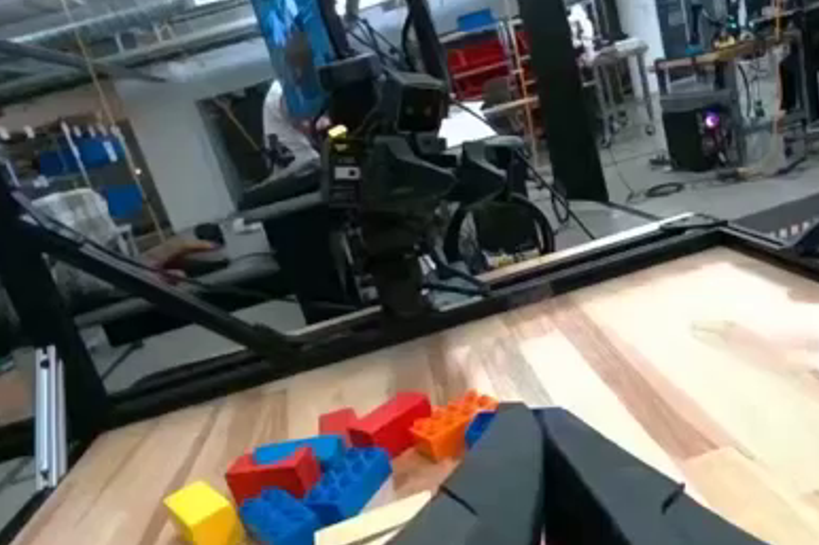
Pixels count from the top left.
Input: In a mirrored, selfie-style preview of this shot, which way from the yellow block seen at x=202, y=512 is the red block seen at x=382, y=427: left or right?
Output: left
Input: Shove the red block seen at x=382, y=427 away from the yellow block seen at x=202, y=512: does it go right or left in this picture?
Output: right
Input: Sorting the red block seen at x=382, y=427 and the yellow block seen at x=202, y=512 by pixel row counted from the top, largest first, which ends up first in the list: the yellow block seen at x=202, y=512 or the red block seen at x=382, y=427?
Output: the yellow block
